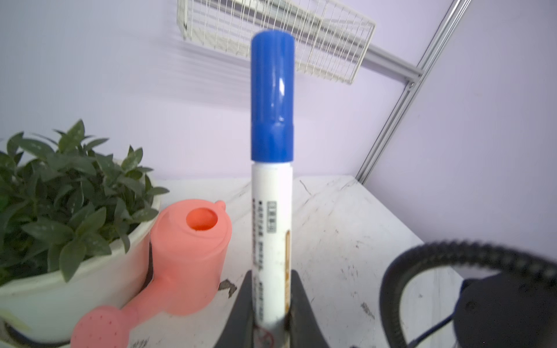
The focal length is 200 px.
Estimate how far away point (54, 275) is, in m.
0.15
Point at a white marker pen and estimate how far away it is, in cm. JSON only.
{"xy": [271, 44], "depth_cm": 5.6}
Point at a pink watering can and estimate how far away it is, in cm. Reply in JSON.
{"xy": [180, 257], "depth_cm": 21.1}
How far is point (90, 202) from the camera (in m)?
0.17
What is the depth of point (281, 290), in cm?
6.7
